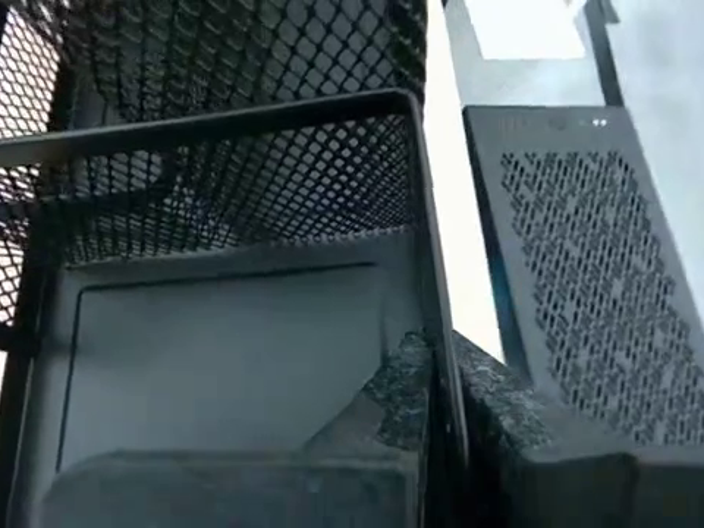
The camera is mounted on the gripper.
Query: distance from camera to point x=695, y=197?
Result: 1.192m
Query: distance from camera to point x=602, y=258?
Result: 0.545m
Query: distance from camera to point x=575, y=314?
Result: 0.515m
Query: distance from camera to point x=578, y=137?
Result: 0.596m
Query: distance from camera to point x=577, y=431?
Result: 0.059m
